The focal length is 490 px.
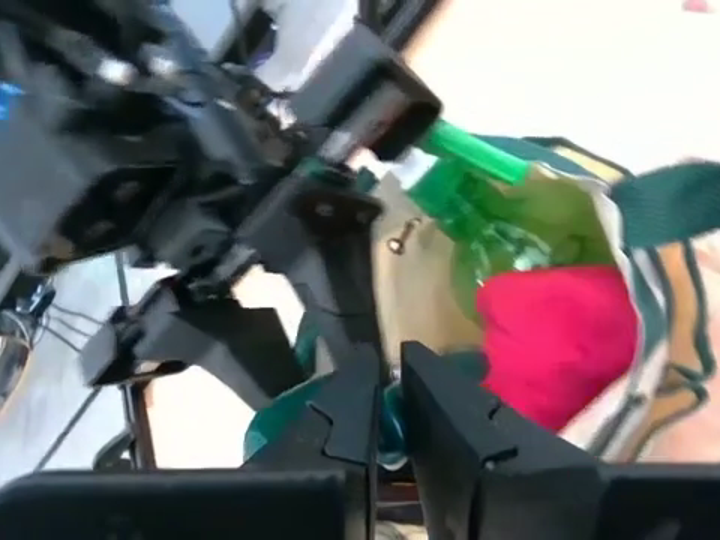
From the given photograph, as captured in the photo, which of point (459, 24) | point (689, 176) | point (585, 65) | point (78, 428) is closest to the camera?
point (689, 176)

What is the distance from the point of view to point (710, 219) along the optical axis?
15.9 centimetres

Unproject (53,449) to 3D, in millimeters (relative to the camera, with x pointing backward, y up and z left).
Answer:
(-2926, -1128, 1929)

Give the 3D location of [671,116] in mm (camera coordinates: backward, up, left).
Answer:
(-321, 99, -200)

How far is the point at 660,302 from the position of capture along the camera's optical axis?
177 millimetres

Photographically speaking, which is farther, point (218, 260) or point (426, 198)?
point (426, 198)

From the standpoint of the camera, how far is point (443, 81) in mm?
480

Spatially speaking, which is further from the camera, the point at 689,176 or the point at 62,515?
the point at 689,176

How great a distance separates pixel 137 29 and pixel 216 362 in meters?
0.133

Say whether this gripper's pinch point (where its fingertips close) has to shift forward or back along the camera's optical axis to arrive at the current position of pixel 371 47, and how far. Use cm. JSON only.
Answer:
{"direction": "forward", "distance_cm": 2.6}

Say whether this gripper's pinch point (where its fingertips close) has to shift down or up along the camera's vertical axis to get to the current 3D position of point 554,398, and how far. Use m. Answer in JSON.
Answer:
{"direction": "down", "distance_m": 0.027}

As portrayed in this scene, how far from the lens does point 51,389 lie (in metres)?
3.325

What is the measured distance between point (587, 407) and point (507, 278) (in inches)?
2.35

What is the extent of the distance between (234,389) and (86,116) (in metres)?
0.102

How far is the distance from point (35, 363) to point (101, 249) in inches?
176.34

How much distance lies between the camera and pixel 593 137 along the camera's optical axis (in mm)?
352

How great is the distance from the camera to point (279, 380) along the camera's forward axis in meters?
0.182

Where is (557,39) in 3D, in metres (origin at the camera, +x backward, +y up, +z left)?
(-0.408, 0.190, -0.162)

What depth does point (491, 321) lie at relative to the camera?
0.203 meters

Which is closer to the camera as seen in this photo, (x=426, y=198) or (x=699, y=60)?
(x=426, y=198)

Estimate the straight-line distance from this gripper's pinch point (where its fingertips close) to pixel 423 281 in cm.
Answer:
15.1

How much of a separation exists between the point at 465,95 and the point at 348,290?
349mm

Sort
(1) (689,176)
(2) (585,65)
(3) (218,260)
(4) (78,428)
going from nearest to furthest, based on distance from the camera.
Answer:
(1) (689,176) < (3) (218,260) < (2) (585,65) < (4) (78,428)

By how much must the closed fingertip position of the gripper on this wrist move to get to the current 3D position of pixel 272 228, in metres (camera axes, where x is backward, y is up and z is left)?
(-0.043, 0.033, 0.033)

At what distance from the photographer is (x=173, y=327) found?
17.5cm

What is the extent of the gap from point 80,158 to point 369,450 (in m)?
0.114

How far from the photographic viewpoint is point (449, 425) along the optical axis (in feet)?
0.227
